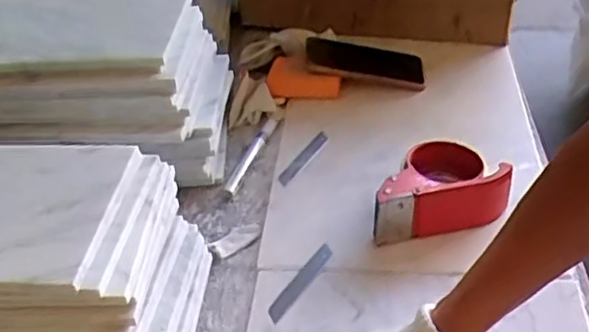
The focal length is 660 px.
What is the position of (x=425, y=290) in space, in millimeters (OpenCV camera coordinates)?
(123, 116, 619)

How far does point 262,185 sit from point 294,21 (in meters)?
0.366

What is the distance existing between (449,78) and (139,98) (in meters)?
0.427

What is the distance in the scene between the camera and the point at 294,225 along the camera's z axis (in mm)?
701

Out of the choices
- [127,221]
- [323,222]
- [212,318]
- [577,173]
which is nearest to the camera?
[577,173]

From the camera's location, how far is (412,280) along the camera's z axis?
636 mm

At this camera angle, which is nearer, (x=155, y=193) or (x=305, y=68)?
(x=155, y=193)

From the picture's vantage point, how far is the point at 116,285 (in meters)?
0.485

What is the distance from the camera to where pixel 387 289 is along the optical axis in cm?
62.8

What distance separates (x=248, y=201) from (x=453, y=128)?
286mm

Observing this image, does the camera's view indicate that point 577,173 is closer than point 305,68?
Yes

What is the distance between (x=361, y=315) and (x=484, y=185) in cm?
17.8

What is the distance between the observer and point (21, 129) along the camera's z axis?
69.4cm

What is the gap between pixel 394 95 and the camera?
85.5 centimetres

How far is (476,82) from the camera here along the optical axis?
0.871 m

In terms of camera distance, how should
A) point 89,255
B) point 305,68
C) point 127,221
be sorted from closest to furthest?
point 89,255
point 127,221
point 305,68

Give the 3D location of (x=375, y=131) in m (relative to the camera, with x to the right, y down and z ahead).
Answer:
(0.098, -0.042, 0.807)

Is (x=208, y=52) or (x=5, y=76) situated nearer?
(x=5, y=76)

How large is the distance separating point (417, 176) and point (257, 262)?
181 mm

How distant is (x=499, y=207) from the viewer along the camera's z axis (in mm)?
670

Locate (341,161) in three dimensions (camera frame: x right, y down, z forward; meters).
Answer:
(0.054, -0.005, 0.768)

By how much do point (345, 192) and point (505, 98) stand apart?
27.8 centimetres

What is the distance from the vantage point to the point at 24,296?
489 millimetres
